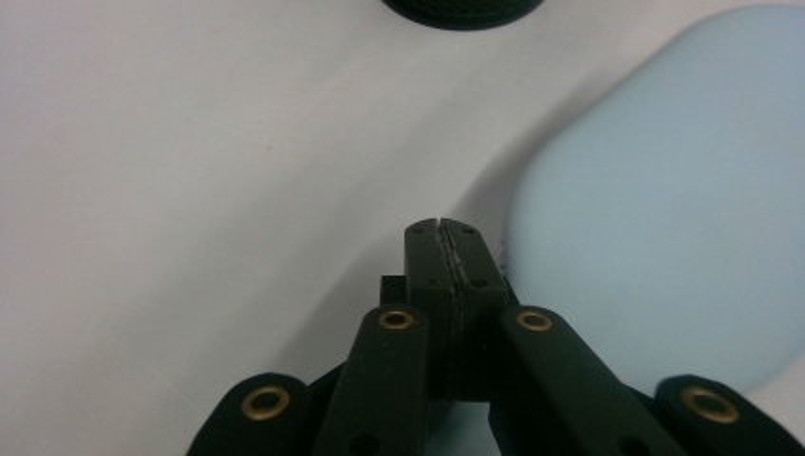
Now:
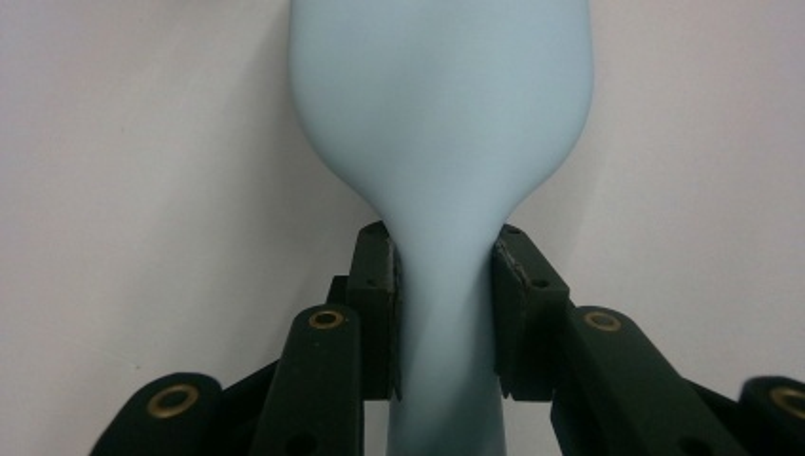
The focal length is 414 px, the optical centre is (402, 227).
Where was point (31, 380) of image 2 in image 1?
[90, 401]
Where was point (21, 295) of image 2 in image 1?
[113, 296]
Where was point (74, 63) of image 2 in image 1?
[241, 73]
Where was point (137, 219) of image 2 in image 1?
[259, 246]
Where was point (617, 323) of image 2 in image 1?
on the gripper
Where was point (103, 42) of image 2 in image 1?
[274, 60]
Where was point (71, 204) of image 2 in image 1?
[194, 211]
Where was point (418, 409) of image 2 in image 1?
out of view
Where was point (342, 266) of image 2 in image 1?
hidden
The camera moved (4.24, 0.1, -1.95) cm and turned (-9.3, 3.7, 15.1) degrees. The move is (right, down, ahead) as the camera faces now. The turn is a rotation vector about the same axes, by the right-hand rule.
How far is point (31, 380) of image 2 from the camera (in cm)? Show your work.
Same point in image 1: (90, 401)
Lens distortion: small
With the camera's turn undone = (90, 401) rotated by (9.3, -3.7, -15.1) degrees = (117, 408)
Disparity in x = 117 - 31 = 86 px
Pixels from centre = 117 - 402 = -285 px
Depth = (focal length * move right - pixels from centre * move ahead) / disparity = (414 * 4.24 - (-285) * (-1.95)) / 86 = (1755.36 - 555.75) / 86 = 1199.61 / 86 = 13.9 cm
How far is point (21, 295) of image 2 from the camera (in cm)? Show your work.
Same point in image 1: (113, 296)
Lens distortion: small
With the camera's turn undone = (113, 296) rotated by (9.3, -3.7, -15.1) degrees = (101, 308)
Disparity in x = 101 - 21 = 80 px
Pixels from centre = 101 - 402 = -301 px
Depth = (focal length * move right - pixels from centre * move ahead) / disparity = (414 * 4.24 - (-301) * (-1.95)) / 80 = (1755.36 - 586.95) / 80 = 1168.41 / 80 = 14.6 cm
